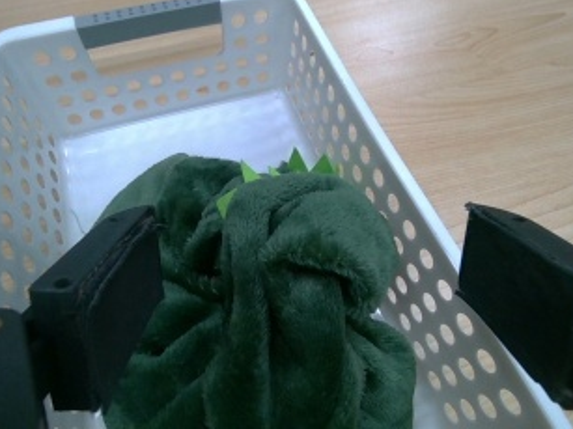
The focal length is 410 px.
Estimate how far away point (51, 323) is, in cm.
6.4
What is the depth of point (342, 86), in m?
0.197
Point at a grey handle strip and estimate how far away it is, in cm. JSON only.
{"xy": [155, 19], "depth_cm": 22.4}
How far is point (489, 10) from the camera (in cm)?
34.9
